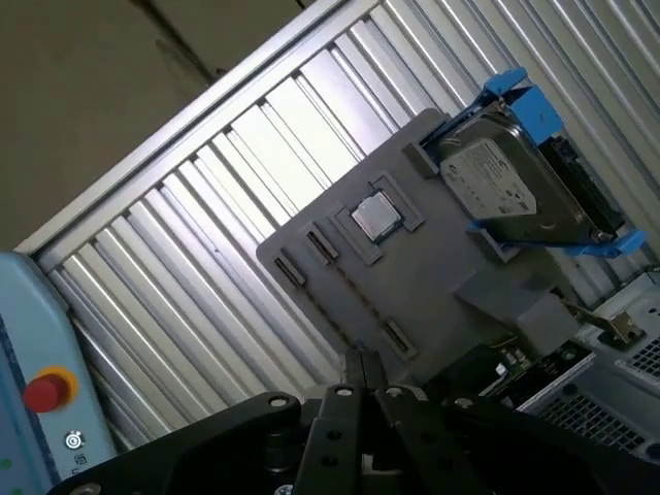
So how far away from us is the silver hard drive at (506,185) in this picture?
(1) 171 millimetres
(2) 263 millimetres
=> 2
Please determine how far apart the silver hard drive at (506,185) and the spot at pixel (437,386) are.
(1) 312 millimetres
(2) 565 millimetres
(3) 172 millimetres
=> 3
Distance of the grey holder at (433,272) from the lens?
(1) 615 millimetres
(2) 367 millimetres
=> 2
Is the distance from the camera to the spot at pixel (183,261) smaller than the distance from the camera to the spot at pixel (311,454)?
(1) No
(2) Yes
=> 1
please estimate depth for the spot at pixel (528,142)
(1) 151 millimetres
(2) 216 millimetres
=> 2
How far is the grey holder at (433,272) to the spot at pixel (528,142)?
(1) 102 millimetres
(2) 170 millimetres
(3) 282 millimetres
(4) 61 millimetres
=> 2
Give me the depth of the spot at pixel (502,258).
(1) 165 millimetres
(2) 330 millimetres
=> 2
